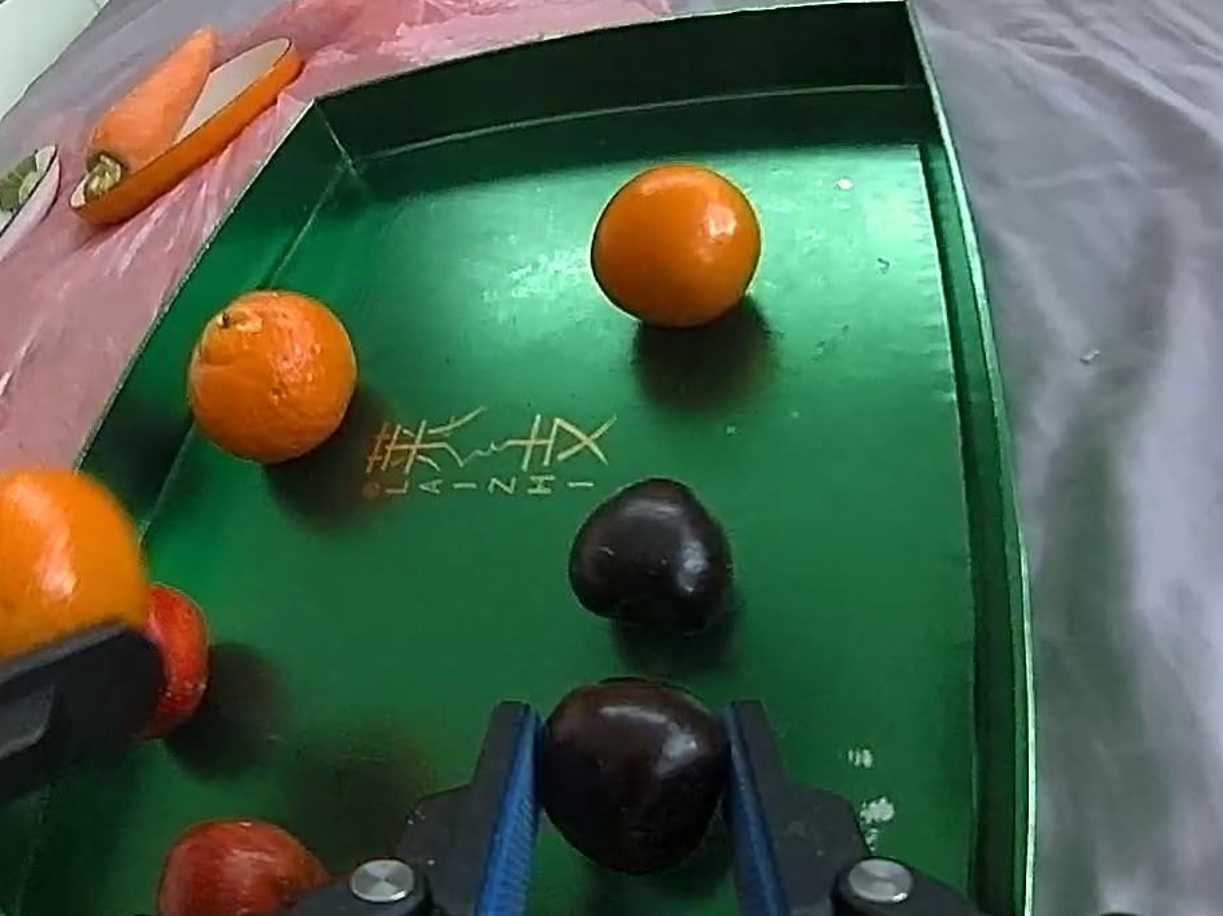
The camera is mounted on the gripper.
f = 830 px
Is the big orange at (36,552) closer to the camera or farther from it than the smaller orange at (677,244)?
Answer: closer
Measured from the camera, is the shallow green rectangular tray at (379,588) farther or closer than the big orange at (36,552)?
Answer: farther
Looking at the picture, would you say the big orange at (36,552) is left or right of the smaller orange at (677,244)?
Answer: left
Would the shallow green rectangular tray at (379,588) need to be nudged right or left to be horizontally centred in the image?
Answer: right
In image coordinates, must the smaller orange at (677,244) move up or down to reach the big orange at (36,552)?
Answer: down
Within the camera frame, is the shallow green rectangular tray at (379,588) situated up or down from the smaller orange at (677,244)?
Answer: down
